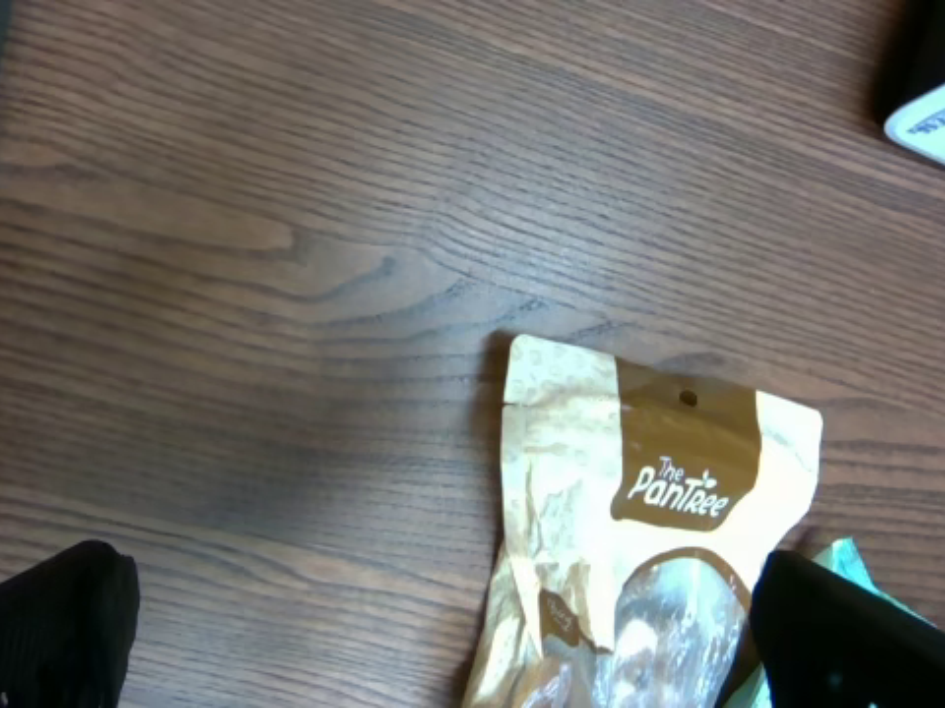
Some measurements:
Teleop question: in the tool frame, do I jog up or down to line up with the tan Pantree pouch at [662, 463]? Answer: down
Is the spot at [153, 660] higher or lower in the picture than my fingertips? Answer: lower
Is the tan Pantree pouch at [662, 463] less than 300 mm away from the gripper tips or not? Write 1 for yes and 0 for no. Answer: 1
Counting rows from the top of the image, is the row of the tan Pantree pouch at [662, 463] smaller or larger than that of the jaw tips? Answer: smaller
